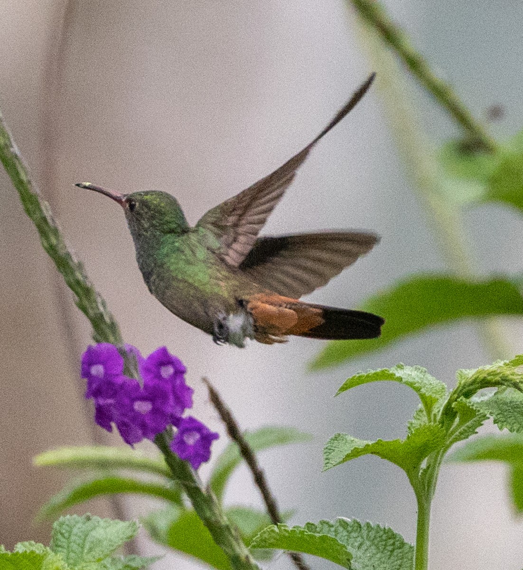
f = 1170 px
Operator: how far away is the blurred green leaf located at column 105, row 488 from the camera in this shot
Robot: Around 36.6 centimeters.
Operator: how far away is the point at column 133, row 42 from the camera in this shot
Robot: Around 45.6 centimeters.
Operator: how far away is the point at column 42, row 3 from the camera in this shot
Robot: Around 52.9 centimeters.
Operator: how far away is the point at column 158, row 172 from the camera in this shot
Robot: Around 40.0 centimeters.
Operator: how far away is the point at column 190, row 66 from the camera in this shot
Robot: Around 45.3 centimeters.
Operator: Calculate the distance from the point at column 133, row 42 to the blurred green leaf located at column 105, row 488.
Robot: I get 18.2 centimeters.
